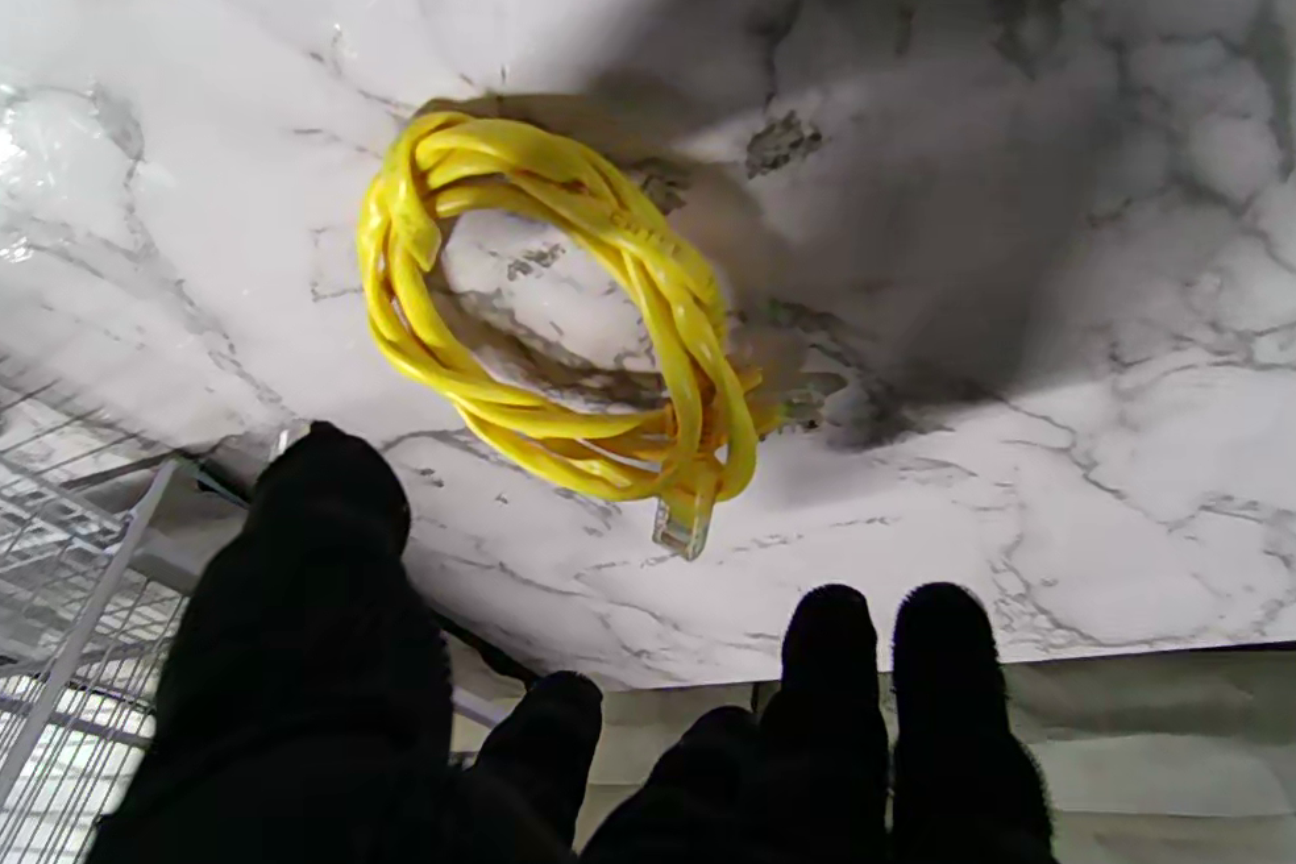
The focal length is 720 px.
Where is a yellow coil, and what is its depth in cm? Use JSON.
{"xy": [468, 165], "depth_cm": 12.3}
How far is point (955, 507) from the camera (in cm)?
21.8
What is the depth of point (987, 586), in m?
0.259
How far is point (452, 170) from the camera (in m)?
0.125
